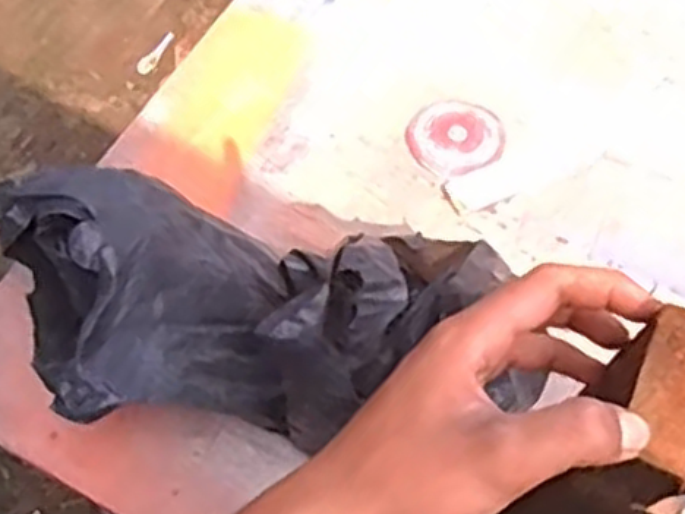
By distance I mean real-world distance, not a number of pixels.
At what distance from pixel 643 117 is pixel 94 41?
4.104ft

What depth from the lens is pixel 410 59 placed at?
99.6cm

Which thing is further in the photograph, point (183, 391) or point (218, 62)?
point (218, 62)

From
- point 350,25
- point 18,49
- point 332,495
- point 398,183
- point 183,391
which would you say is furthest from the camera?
point 18,49

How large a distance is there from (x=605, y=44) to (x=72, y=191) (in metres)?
0.599

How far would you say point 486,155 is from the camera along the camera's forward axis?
94.6 cm

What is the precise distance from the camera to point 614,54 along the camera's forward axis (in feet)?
3.331

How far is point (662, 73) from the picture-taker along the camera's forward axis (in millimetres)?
1008

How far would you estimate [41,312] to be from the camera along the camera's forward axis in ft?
2.376

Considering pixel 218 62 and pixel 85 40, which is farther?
pixel 85 40

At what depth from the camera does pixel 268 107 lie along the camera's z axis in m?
0.963

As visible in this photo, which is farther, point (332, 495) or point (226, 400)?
point (226, 400)

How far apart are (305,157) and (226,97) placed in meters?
0.106

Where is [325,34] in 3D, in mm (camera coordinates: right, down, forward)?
(-18, -232, 1018)

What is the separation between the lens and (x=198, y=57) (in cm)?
100.0

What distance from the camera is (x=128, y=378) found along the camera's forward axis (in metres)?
0.665

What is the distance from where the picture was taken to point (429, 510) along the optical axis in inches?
13.02

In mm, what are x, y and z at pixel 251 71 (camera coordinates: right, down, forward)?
(-93, -188, 985)

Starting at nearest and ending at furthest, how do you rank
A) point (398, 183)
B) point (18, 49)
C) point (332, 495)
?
1. point (332, 495)
2. point (398, 183)
3. point (18, 49)

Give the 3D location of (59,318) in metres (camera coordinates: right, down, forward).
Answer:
(-0.211, 0.046, 0.718)

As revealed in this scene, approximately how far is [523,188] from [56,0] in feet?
4.475

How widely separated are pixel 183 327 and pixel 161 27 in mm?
1412

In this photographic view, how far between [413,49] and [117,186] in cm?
42.5
